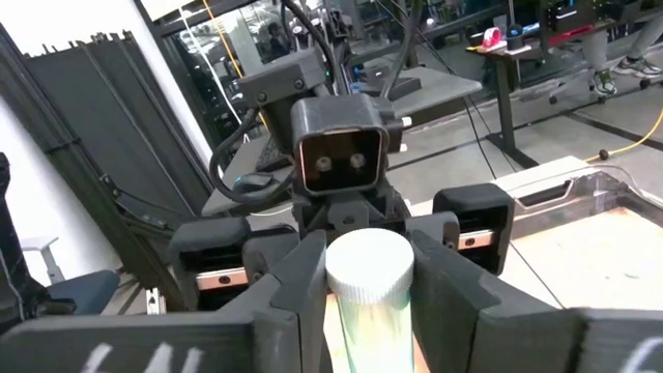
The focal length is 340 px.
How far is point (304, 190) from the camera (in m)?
0.182
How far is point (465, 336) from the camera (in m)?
0.063
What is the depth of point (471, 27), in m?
3.197
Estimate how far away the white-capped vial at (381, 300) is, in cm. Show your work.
Physical size ≈ 2.0 cm
Edges: (338, 300), (409, 300)
Apparent size = 409 - 338 = 71 px
Depth = focal length × physical size / apparent size = 340 × 2.0 / 71 = 9.6 cm
